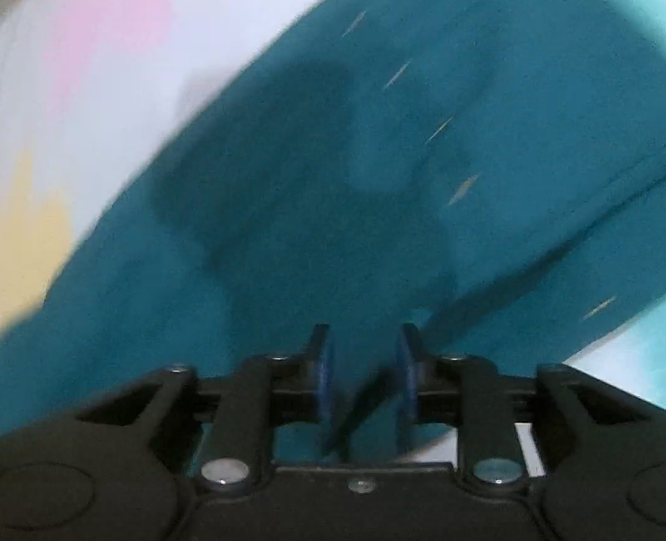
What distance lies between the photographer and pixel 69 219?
0.31 metres

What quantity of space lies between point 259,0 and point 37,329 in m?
0.29

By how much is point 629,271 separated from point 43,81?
0.50 m

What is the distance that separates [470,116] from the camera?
0.20 m

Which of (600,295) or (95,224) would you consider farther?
(95,224)

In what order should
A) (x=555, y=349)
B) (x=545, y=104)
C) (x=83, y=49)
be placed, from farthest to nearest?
(x=83, y=49) → (x=545, y=104) → (x=555, y=349)

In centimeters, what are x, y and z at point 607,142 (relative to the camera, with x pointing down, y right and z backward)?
(-5.7, 12.4, -17.6)

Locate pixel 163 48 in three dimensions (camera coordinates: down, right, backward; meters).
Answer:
(-0.162, -0.128, -0.298)

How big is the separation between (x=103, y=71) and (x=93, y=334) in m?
0.21

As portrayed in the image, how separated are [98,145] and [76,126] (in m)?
0.05

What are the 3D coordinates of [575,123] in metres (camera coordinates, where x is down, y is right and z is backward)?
(-0.066, 0.111, -0.183)

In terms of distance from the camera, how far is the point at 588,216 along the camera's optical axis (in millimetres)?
174

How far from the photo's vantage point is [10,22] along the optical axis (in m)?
0.45

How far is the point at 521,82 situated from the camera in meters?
0.20

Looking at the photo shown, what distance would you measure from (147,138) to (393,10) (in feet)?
0.59

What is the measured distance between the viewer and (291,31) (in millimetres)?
250

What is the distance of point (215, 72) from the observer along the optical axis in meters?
0.27

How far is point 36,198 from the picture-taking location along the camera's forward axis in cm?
33.2

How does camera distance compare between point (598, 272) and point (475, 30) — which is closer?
point (598, 272)

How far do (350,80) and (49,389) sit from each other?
29.7cm

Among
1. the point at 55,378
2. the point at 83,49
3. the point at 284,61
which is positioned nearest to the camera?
the point at 284,61

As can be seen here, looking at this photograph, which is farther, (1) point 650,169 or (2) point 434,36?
(2) point 434,36

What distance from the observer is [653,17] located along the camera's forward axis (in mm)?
173
